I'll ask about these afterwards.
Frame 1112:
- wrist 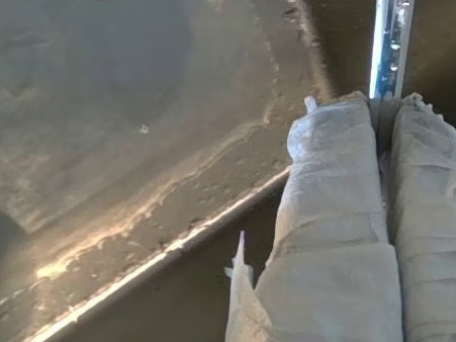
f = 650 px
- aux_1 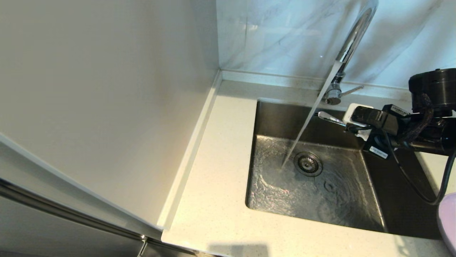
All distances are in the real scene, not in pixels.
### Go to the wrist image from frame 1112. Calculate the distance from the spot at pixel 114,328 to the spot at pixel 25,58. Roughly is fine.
0.18 m

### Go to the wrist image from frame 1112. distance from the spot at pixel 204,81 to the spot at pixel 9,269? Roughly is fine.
0.17 m

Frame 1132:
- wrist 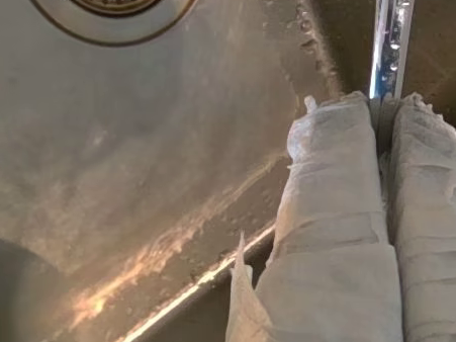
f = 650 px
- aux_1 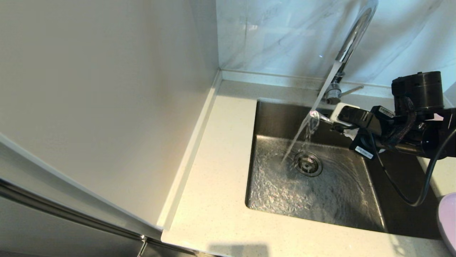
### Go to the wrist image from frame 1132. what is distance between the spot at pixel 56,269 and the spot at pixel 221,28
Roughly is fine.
0.19 m

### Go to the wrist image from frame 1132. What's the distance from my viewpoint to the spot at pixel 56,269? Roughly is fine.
0.43 m

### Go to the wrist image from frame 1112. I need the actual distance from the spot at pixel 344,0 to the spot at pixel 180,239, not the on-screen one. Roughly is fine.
0.20 m

